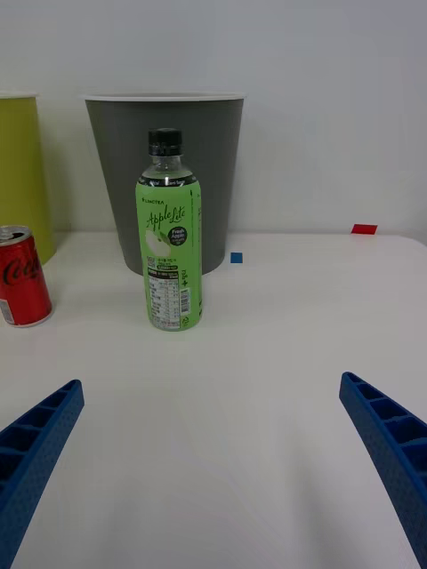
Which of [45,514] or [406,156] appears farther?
[406,156]

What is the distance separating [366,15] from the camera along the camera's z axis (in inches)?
18.46

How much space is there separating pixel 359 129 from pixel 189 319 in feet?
1.371

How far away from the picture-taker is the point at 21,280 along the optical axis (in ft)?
1.202

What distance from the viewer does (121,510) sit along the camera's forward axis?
228mm

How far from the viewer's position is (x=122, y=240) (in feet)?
1.641

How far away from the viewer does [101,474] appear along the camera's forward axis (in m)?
0.250

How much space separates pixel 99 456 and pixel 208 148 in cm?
33.1

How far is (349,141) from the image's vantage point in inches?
22.01

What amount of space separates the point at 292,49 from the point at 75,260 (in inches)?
17.50

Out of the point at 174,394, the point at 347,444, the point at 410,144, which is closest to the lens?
the point at 347,444

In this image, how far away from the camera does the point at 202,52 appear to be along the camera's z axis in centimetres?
49.4

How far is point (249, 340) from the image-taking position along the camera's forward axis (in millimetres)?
381

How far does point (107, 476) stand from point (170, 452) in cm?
4.8

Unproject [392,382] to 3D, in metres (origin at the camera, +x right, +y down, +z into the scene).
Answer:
(0.171, 0.092, 0.328)

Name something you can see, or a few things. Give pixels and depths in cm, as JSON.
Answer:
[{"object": "green plastic bottle", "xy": [173, 244], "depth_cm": 33.4}]

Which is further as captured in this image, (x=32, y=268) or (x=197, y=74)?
(x=197, y=74)

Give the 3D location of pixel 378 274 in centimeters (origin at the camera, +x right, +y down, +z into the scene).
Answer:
(24.5, -1.6, 51.2)
